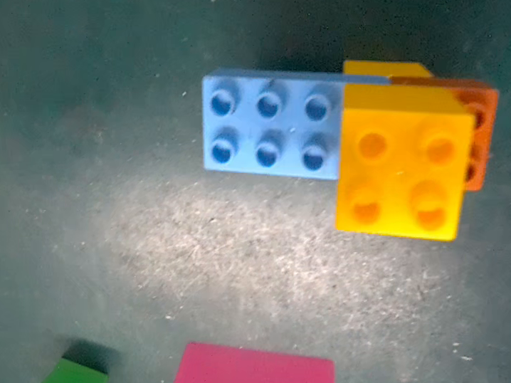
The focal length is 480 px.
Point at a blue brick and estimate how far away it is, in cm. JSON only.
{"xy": [269, 114], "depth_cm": 16.3}
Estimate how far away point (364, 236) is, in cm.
23.3
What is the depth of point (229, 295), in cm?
26.0
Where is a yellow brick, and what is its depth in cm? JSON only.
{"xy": [406, 125], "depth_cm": 11.9}
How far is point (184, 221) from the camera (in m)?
0.251
